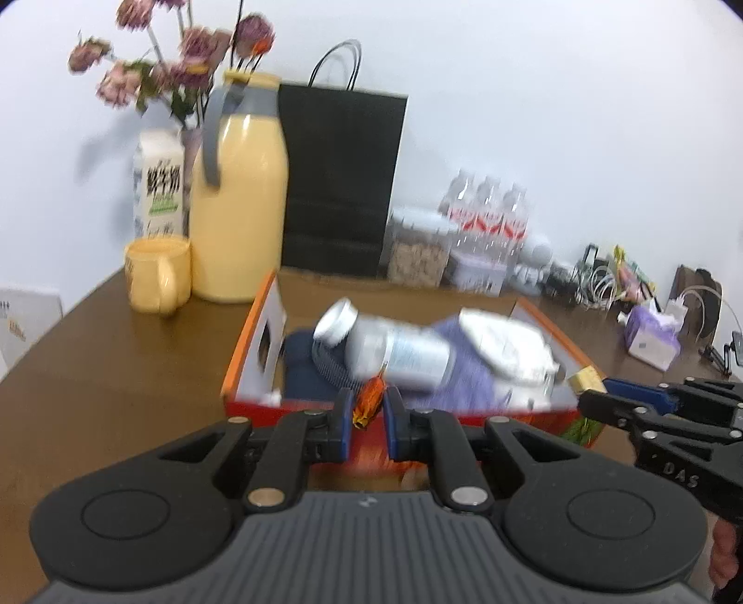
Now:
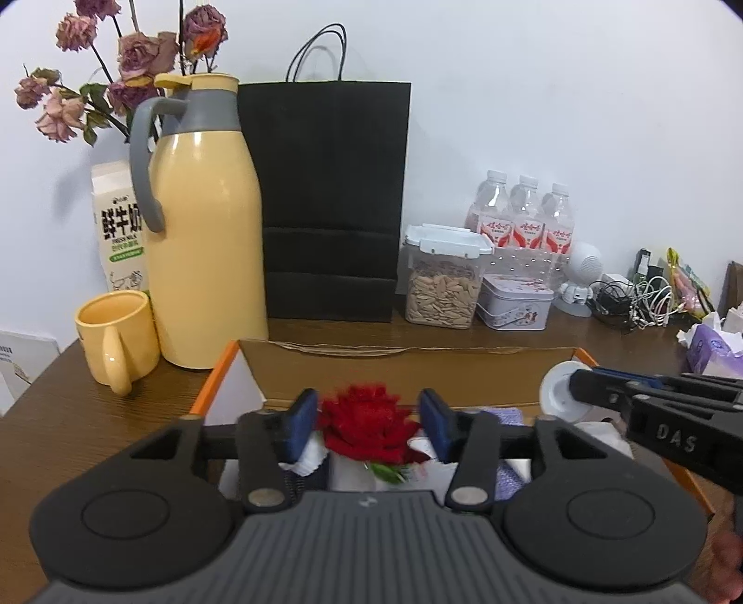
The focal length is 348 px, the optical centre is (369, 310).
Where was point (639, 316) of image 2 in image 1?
[583, 298]
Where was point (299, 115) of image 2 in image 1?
[318, 112]
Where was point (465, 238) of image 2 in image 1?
[437, 220]
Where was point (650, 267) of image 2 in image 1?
[597, 260]
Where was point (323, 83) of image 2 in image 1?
[341, 91]
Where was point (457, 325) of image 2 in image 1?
[427, 286]
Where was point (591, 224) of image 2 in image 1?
[545, 219]
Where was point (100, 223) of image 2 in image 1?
[144, 181]
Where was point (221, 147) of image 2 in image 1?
[264, 130]
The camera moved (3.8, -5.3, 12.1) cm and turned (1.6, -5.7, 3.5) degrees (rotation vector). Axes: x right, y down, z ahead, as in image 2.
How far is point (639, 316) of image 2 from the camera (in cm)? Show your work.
Same point in image 1: (583, 298)
Lens distortion: too large to triangulate
Depth ~ 54.8 cm
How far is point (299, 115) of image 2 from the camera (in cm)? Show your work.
Same point in image 1: (318, 112)
Lens distortion: too large to triangulate
Depth ~ 38.4 cm
